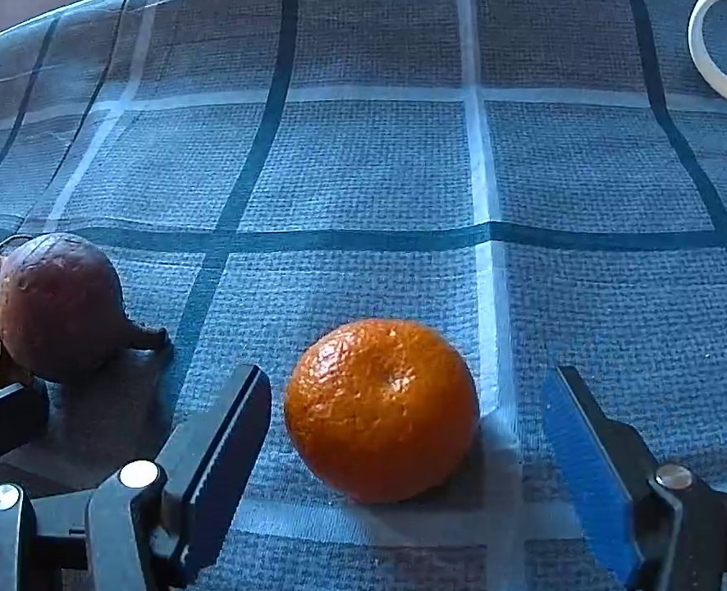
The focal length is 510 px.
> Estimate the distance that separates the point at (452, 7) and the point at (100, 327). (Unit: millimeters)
237 mm
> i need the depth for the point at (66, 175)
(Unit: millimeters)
242 mm
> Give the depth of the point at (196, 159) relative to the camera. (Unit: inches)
9.3 in
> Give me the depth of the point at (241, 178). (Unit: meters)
0.221 m
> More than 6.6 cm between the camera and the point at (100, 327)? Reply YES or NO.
YES
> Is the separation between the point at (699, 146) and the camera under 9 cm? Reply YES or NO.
NO
